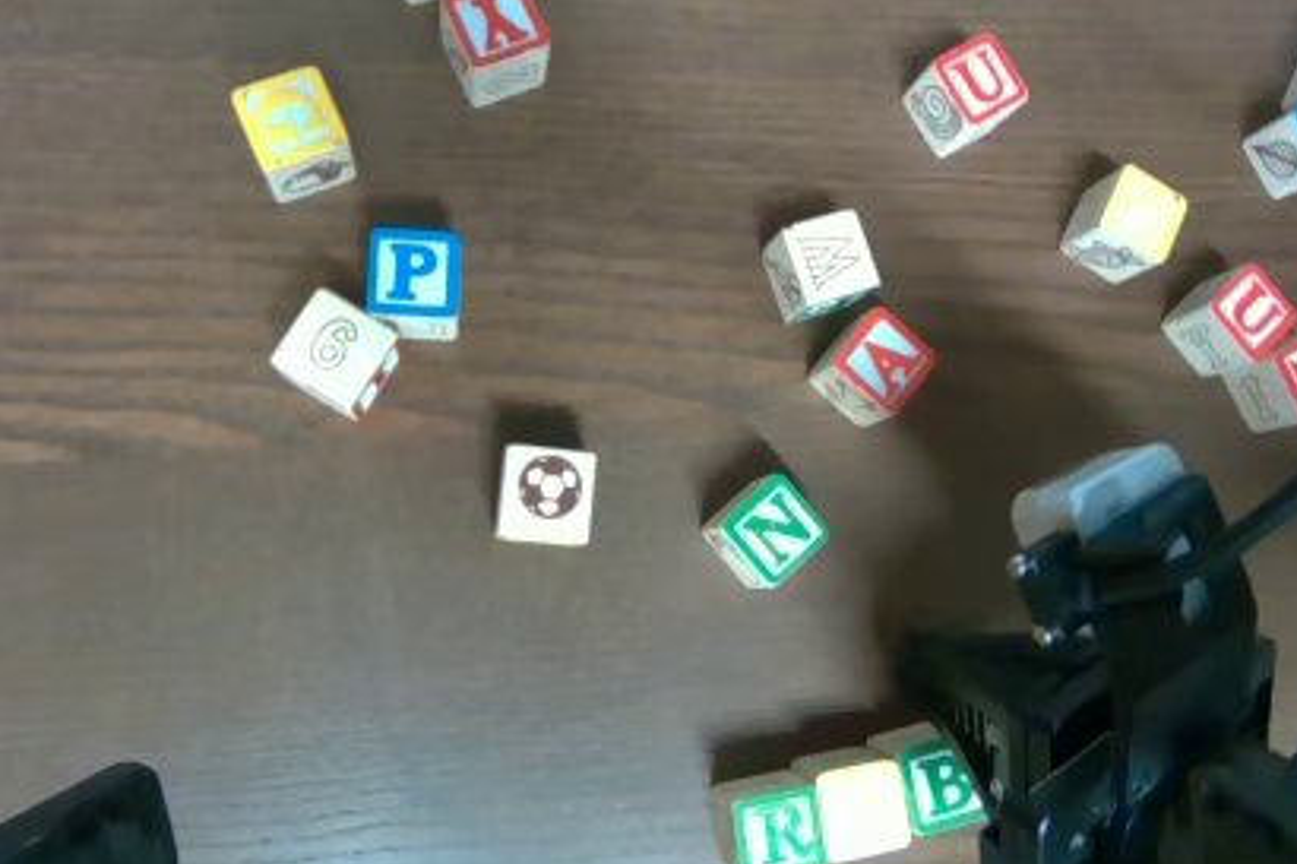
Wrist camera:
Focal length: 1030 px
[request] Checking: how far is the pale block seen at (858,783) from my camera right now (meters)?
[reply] 0.345
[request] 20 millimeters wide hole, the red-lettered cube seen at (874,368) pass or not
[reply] No
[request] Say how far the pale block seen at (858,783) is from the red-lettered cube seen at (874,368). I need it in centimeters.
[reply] 14.3
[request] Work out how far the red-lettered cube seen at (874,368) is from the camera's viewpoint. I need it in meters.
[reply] 0.367
